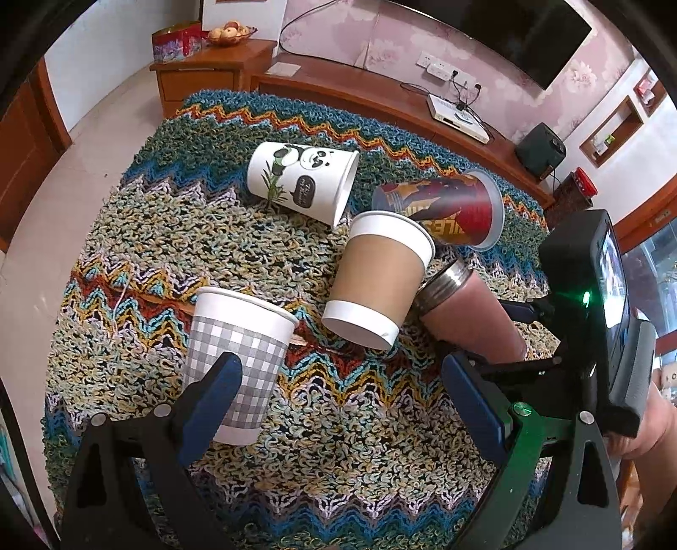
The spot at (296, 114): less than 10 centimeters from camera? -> No.
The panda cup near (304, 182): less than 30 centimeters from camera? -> Yes.
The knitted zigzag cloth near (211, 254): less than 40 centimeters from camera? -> Yes.
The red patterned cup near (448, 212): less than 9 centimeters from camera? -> No.
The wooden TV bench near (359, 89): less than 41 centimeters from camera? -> No.
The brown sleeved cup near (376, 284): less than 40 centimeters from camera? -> Yes.
